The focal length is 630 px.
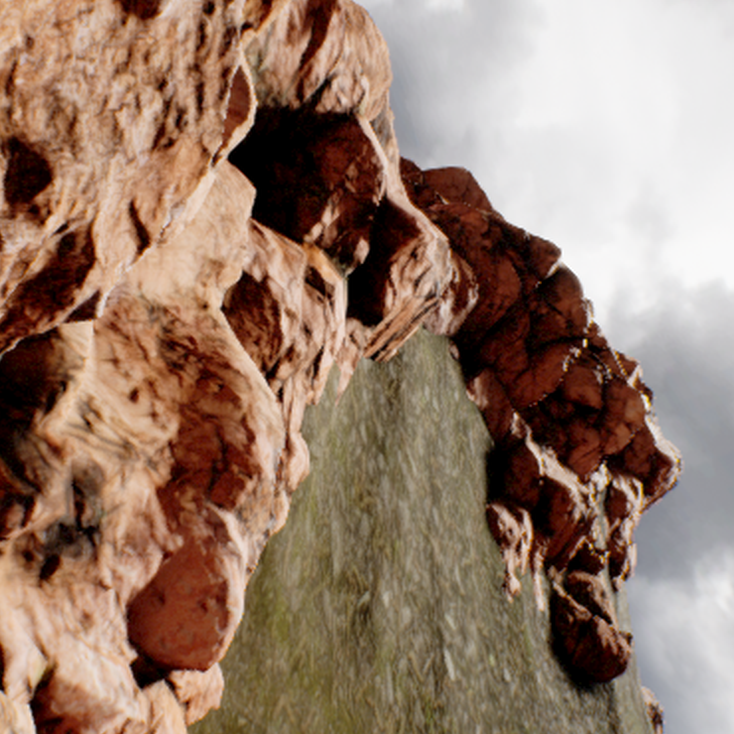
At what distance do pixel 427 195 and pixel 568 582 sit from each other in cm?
3496

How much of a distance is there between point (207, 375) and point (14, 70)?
806 centimetres

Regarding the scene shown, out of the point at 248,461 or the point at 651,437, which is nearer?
the point at 248,461

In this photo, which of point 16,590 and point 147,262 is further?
point 147,262

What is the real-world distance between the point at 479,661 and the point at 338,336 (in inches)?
892

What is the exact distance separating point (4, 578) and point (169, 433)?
3810 mm

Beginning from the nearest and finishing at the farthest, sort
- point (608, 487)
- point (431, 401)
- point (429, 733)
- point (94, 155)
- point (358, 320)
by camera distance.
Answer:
point (94, 155), point (358, 320), point (429, 733), point (431, 401), point (608, 487)

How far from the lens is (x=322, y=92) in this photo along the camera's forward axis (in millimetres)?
22126

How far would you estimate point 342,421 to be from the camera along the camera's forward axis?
84.8ft

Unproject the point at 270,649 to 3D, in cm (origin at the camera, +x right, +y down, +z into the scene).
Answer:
(-285, 822, 1898)

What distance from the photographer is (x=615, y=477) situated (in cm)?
6894

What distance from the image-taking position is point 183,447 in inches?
495

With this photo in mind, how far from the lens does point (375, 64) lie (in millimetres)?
24845

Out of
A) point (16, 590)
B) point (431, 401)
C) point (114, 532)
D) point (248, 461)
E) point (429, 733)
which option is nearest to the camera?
point (16, 590)

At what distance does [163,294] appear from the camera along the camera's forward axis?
47.0ft

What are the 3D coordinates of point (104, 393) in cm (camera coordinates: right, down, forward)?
(-485, 47, 1155)

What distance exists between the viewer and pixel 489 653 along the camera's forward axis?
37250mm

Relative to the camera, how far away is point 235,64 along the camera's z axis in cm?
896

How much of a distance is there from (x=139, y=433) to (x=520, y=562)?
38993 mm

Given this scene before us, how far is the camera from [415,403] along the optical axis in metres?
34.8

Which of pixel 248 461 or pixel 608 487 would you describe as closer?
pixel 248 461

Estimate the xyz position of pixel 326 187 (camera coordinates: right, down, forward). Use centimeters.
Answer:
(-145, -634, 2189)

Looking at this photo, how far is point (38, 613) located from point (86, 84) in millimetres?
7698
